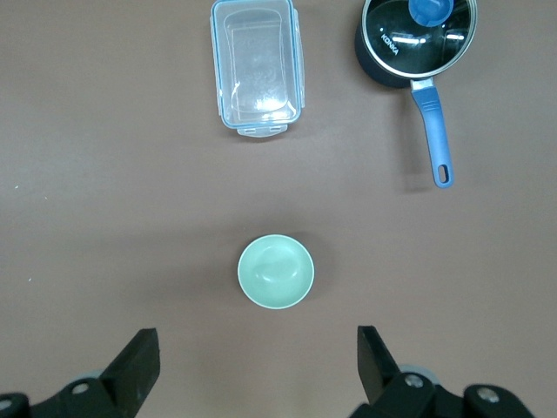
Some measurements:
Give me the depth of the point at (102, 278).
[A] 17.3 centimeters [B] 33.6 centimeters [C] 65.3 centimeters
[C] 65.3 centimeters
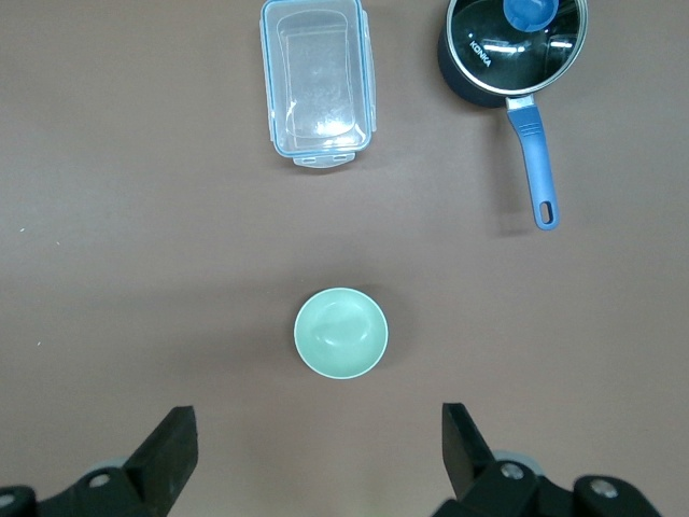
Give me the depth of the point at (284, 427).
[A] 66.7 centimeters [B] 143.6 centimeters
[A] 66.7 centimeters
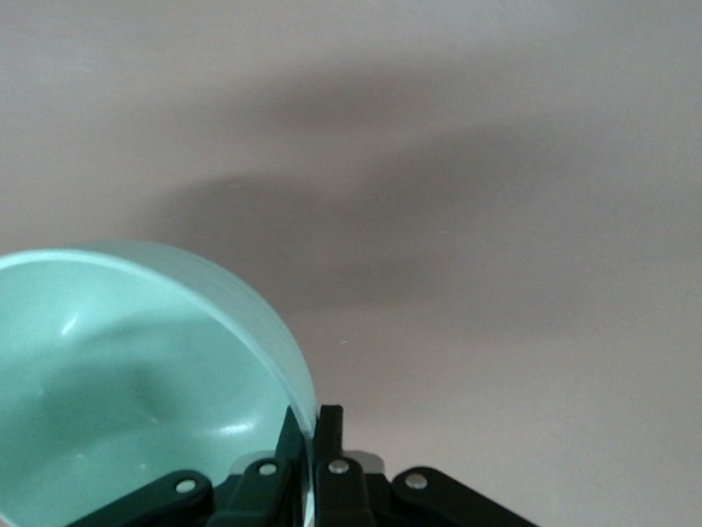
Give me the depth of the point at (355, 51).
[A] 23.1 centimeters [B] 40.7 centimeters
[A] 23.1 centimeters
